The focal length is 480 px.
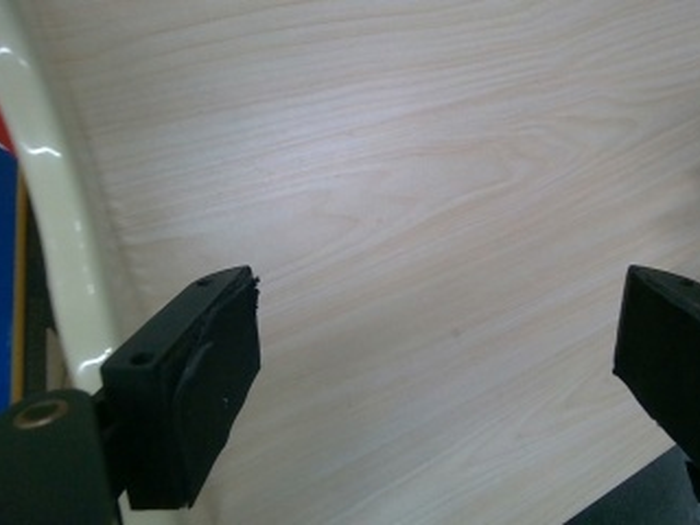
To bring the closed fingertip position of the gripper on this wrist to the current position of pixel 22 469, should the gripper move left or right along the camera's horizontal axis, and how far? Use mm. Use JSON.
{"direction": "left", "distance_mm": 56}

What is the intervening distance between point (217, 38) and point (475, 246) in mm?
194

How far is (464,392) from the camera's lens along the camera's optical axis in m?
0.294

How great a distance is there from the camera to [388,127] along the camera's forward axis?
0.956ft

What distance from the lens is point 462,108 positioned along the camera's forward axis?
0.306 m

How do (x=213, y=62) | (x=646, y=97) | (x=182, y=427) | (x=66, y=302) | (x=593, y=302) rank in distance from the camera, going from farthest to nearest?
(x=646, y=97) → (x=593, y=302) → (x=213, y=62) → (x=66, y=302) → (x=182, y=427)

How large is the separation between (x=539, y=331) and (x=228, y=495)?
8.42 inches

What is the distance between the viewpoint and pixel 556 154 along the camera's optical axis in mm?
324

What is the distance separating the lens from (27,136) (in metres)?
0.118

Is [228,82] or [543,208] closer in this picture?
[228,82]

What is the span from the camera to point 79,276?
111mm

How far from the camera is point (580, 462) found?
31.4 centimetres

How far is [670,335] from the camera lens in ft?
0.259

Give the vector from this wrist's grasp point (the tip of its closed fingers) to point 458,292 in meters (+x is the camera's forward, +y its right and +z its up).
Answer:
(0.185, 0.050, -0.011)

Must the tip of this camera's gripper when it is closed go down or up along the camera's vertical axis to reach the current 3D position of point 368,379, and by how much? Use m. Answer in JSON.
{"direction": "down", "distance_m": 0.061}

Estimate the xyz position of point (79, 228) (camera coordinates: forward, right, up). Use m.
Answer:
(0.117, -0.063, 0.008)

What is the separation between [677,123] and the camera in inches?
14.06

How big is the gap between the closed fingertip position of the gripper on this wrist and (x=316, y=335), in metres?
0.167

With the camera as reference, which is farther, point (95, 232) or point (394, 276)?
point (394, 276)

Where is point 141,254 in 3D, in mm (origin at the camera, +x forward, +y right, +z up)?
(250, -105, 4)

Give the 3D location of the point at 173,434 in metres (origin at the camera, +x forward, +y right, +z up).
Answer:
(0.069, -0.025, -0.024)

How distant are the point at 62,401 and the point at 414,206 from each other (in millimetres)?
244

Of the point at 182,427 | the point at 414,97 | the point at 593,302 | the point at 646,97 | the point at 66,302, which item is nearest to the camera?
the point at 182,427

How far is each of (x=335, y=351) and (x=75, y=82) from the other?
193 mm

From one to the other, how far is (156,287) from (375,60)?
0.602 ft

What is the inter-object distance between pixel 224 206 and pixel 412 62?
0.149 m

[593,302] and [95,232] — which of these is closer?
[95,232]
